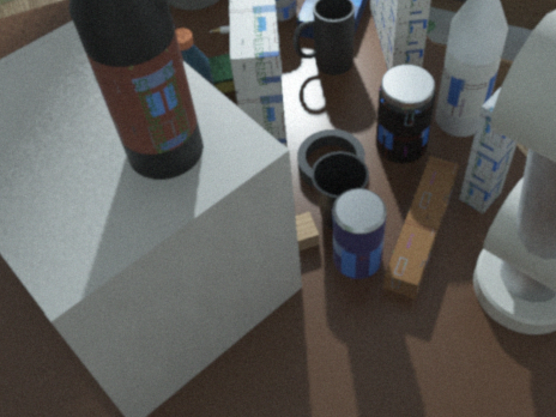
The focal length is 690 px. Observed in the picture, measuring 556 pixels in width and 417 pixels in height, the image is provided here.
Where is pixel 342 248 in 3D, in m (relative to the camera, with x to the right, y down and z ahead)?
(0.081, 0.050, 0.870)

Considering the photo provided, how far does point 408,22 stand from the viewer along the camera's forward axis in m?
1.019

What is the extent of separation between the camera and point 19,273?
627 millimetres

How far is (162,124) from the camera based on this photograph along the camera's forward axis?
613mm

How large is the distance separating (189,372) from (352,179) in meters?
0.332

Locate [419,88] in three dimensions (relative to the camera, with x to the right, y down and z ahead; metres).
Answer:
(0.193, -0.164, 0.926)

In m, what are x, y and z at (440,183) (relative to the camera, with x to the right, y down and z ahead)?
(0.227, -0.034, 0.954)

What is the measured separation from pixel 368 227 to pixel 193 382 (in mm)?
287

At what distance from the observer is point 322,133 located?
3.407 feet

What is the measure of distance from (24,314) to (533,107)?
2.342 ft

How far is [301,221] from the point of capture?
95.0 cm

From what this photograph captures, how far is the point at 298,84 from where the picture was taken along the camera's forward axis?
1.133m

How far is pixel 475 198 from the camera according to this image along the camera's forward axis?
953 millimetres

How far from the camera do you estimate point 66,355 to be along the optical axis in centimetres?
89.3

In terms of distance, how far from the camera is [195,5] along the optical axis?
124.4cm
